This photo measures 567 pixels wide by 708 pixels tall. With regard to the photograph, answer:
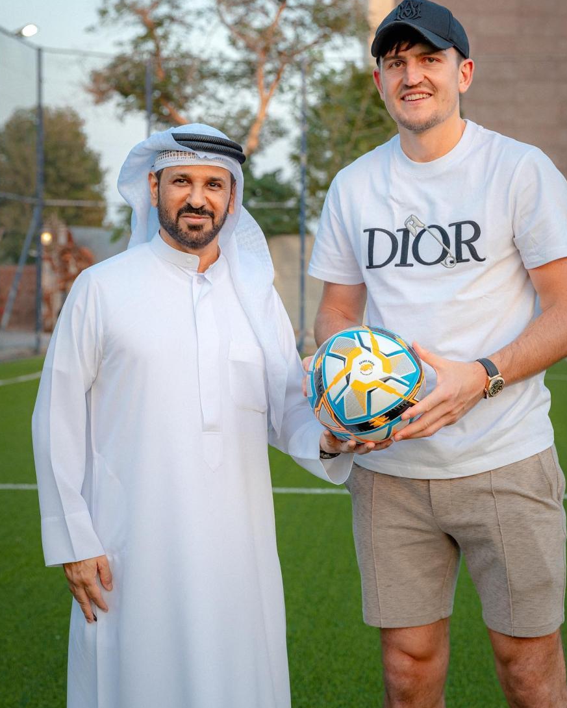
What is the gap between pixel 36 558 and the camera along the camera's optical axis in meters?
4.83

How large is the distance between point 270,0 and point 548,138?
31.0 feet

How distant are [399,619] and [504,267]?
37.4 inches

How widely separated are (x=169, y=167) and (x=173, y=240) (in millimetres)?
201

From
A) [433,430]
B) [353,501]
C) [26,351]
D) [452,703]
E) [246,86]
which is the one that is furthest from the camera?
[246,86]

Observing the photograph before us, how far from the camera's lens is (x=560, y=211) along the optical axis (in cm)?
220

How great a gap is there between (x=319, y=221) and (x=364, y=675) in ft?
6.05

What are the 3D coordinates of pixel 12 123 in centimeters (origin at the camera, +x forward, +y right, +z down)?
(1360, -396, -338)

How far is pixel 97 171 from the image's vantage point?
1516 cm

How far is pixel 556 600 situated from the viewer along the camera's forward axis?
2.30 m

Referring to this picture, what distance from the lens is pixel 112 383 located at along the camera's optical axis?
2.38 m

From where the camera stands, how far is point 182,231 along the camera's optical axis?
2462mm

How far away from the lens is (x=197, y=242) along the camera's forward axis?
2468 millimetres

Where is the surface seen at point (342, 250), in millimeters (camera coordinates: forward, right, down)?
(2554, 163, -285)

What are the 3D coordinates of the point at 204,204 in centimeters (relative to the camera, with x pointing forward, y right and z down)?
(247, -21, -40)

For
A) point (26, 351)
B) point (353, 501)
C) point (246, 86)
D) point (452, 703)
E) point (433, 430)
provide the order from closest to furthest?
point (433, 430) → point (353, 501) → point (452, 703) → point (26, 351) → point (246, 86)

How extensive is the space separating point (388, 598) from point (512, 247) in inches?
37.8

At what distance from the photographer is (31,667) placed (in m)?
3.61

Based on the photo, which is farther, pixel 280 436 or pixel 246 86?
pixel 246 86

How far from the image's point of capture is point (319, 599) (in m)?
4.27

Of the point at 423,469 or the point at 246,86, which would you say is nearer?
the point at 423,469

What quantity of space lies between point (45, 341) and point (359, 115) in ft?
22.8

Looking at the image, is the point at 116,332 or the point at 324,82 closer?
the point at 116,332
